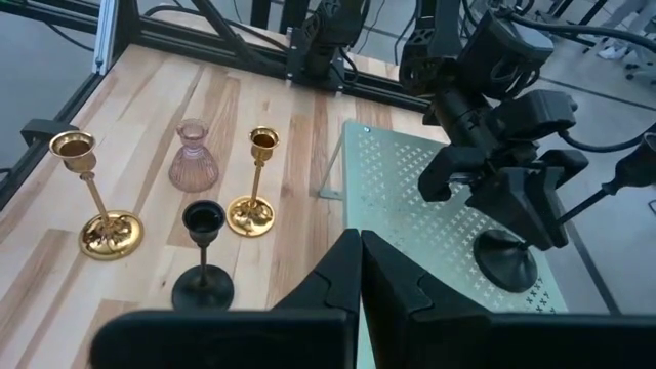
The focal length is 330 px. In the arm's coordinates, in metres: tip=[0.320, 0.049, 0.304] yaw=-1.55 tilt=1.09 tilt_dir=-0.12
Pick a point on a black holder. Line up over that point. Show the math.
Black holder: pixel (203, 288)
Going straight down, the gripper lands: below the image
Error right in the image ≈ -0.077 m
Error up in the image ≈ 0.104 m
Image right, in the arm's axes = (cos(yaw), sin(yaw)) = (cos(-1.55), sin(-1.55)) = (0.021, -1.000)
Image up, in the arm's axes = (-sin(yaw), cos(yaw)) = (1.000, 0.021)
Move = error right * image right + error up * image up = -0.077 * (0.021, -1.000) + 0.104 * (1.000, 0.021) = (0.102, 0.079) m
New position = tip + move = (0.320, 0.049) + (0.102, 0.079) = (0.422, 0.128) m
Distance to move = sqrt(0.102^2 + 0.079^2) = 0.129 m
Lined up to begin with (within 0.02 m)? 0.129 >= 0.02, so no
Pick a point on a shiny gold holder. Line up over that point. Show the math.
Shiny gold holder: pixel (113, 232)
Going straight down, the gripper lands: below the image
Error right in the image ≈ -0.194 m
Error up in the image ≈ 0.159 m
Image right, in the arm's axes = (cos(yaw), sin(yaw)) = (cos(-1.55), sin(-1.55)) = (0.021, -1.000)
Image up, in the arm's axes = (-sin(yaw), cos(yaw)) = (1.000, 0.021)
Move = error right * image right + error up * image up = -0.194 * (0.021, -1.000) + 0.159 * (1.000, 0.021) = (0.155, 0.197) m
New position = tip + move = (0.320, 0.049) + (0.155, 0.197) = (0.475, 0.246) m
Distance to move = sqrt(0.155^2 + 0.197^2) = 0.251 m
Lined up to begin with (within 0.02 m)? 0.251 >= 0.02, so no
